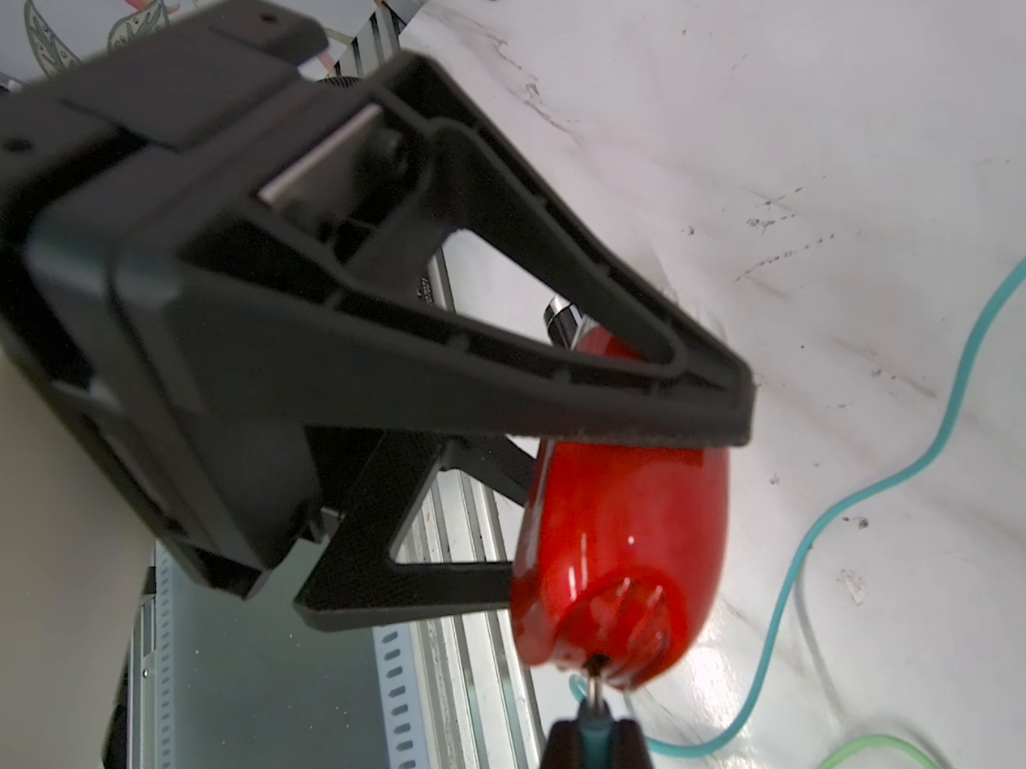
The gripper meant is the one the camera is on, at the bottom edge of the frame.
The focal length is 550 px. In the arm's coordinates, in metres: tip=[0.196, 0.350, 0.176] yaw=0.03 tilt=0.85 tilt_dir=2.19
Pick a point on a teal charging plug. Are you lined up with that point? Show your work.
Teal charging plug: pixel (594, 768)
Spot straight below the gripper: (803, 653)
Error right in the picture ≈ 0.006 m, ignoring height (the point only appears left of the landing spot because of the viewpoint)
Error up in the picture ≈ 0.003 m
Picture right, in the arm's axes = (cos(yaw), sin(yaw)) = (cos(0.03), sin(0.03)) = (1.000, 0.030)
Picture up, in the arm's axes = (-sin(yaw), cos(yaw)) = (-0.030, 1.000)
Move = error right × picture right + error up × picture up = 0.006 × (1.000, 0.030) + 0.003 × (-0.030, 1.000) = (0.006, 0.003) m
Target = tip + move = (0.196, 0.350) + (0.006, 0.003) = (0.202, 0.353) m
Distance to move = √(0.006² + 0.003²) = 0.007 m
Lined up (within 0.02 m)? 0.007 < 0.02, so yes
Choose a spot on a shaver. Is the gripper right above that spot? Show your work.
Shaver: pixel (624, 525)
Spot straight below the gripper: (803, 653)
Error right in the picture ≈ 0.011 m, ignoring height (the point only appears left of the landing spot because of the viewpoint)
Error up in the picture ≈ 0.038 m
Picture right, in the arm's axes = (cos(yaw), sin(yaw)) = (cos(0.03), sin(0.03)) = (1.000, 0.030)
Picture up, in the arm's axes = (-sin(yaw), cos(yaw)) = (-0.030, 1.000)
Move = error right × picture right + error up × picture up = 0.011 × (1.000, 0.030) + 0.038 × (-0.030, 1.000) = (0.010, 0.038) m
Target = tip + move = (0.196, 0.350) + (0.010, 0.038) = (0.206, 0.388) m
Distance to move = √(0.010² + 0.038²) = 0.039 m
Lined up (within 0.02 m)? 0.039 ≥ 0.02, so no
